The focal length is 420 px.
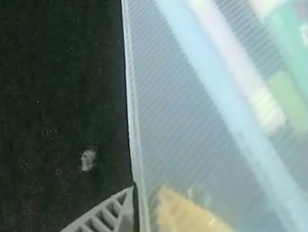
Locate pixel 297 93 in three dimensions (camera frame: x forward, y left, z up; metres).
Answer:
(0.176, -0.062, 0.010)

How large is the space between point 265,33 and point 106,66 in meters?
0.099

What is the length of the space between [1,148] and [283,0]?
176mm

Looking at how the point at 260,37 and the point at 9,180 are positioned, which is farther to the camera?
the point at 9,180

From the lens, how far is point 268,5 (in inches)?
7.36

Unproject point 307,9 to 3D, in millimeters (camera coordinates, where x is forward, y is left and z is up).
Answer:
(187, -70, 48)

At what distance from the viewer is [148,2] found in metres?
0.189

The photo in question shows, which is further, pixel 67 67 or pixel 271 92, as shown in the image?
pixel 67 67

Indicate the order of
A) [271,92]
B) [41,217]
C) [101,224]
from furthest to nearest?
[41,217]
[271,92]
[101,224]

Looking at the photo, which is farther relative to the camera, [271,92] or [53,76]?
[53,76]

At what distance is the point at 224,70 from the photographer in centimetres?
17.8

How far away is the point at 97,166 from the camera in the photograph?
245mm

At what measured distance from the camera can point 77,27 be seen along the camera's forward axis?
25.0 cm

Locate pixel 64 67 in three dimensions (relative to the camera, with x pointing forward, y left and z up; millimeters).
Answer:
(250, 51, 27)

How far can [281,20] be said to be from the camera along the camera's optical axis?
0.608 ft

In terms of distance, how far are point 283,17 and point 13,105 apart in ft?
0.523

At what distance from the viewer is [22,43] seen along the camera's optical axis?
0.254 m

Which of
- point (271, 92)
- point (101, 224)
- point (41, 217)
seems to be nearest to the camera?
point (101, 224)

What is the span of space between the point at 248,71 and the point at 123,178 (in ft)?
0.338

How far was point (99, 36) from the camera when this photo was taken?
248mm

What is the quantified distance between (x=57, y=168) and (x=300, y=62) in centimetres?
14.9

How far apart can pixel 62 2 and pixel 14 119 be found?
0.240 ft

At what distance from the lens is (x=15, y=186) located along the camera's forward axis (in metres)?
0.251
